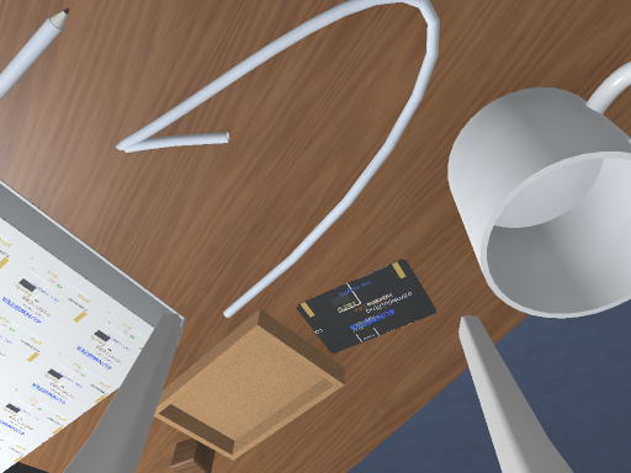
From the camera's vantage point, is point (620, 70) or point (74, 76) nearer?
point (620, 70)

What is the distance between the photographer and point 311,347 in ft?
1.30

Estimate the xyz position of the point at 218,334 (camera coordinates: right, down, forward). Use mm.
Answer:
(-72, 73, 395)

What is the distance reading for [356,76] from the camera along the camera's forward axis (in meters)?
0.29

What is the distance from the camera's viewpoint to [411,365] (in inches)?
16.03

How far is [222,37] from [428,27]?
0.11 m

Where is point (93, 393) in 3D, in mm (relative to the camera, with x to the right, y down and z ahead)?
(-165, 117, 395)

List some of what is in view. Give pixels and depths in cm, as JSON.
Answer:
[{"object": "mug", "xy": [561, 212], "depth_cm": 32.6}, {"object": "tray", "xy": [249, 387], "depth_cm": 42.2}, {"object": "block", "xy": [192, 457], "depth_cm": 44.2}, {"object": "card", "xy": [367, 307], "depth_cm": 37.6}]

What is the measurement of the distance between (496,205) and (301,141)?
0.12m

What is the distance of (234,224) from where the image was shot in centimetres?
34.2

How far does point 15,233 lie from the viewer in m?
0.32

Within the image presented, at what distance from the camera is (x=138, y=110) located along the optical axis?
0.30m

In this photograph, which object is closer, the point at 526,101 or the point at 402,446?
the point at 526,101

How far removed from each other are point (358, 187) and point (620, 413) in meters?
1.73

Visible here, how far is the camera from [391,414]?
1.441ft

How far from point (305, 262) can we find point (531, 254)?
0.14m

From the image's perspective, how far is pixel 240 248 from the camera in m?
0.35

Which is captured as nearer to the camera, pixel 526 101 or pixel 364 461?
pixel 526 101
